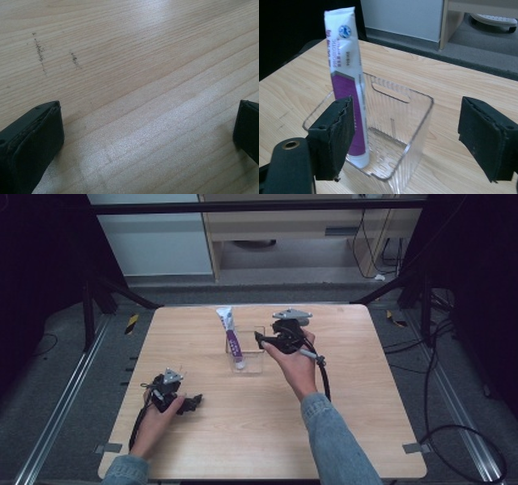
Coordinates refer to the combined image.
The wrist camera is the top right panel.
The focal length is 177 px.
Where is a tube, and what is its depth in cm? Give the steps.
Position in the image: (346, 85)
Endpoints: (333, 90), (364, 86)
Size in the image = √((364 − 333)² + (90 − 86)²) = 31 px
Actual size ≈ 3.6 cm
Distance from the camera = focal length × actual size / size in the image = 177 × 3.6 / 31 = 20.6 cm
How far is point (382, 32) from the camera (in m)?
1.64
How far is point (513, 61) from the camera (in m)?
1.27
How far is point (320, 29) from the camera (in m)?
1.62
